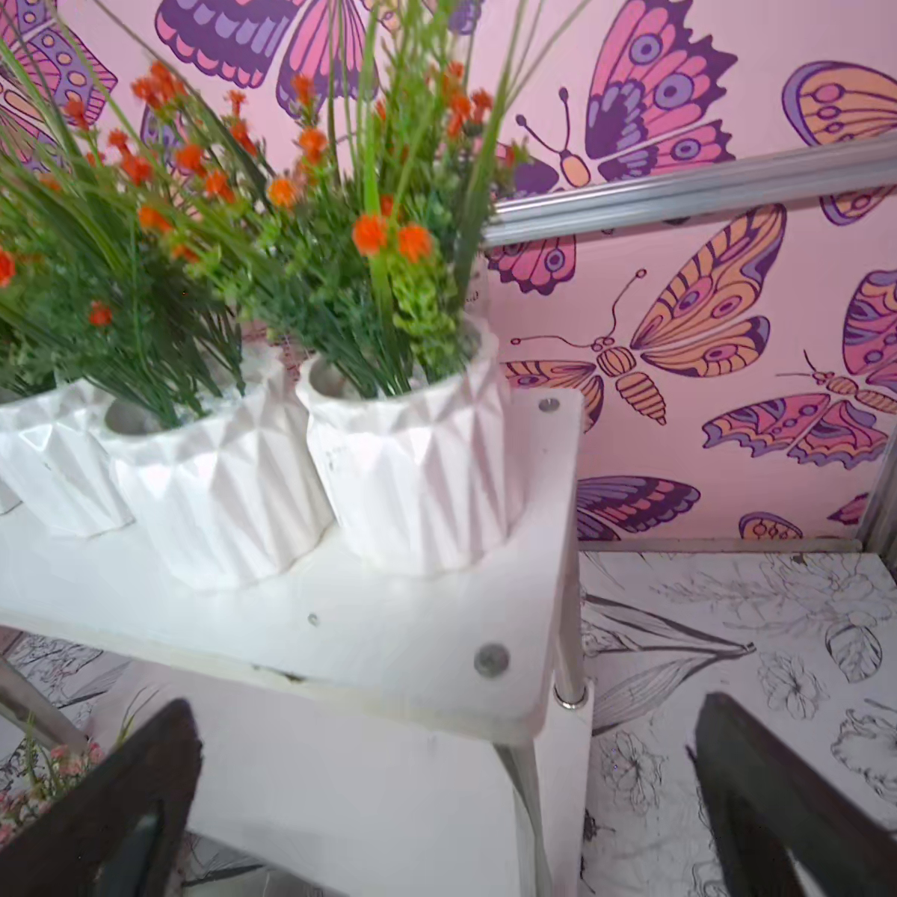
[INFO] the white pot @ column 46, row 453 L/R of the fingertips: left
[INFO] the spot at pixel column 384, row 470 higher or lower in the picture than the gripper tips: higher
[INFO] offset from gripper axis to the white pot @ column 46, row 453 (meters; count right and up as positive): [-0.205, -0.033]
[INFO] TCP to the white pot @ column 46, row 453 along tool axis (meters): 0.164
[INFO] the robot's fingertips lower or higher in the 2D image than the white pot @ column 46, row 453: lower
